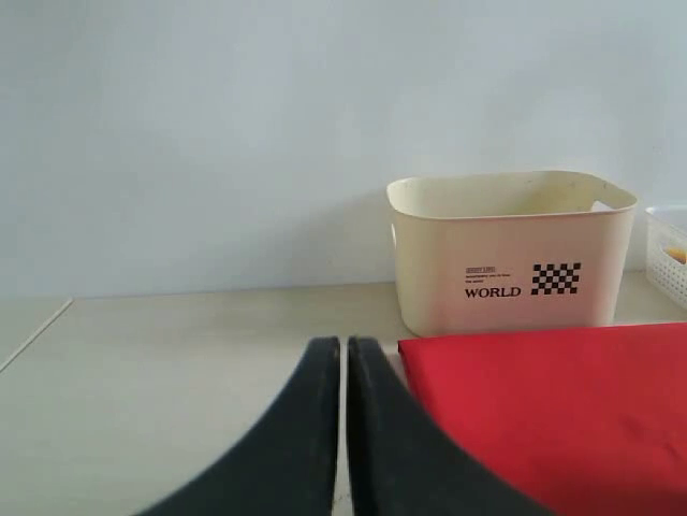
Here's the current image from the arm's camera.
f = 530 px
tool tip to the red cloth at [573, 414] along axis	25 centimeters
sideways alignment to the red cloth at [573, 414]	18 centimeters right
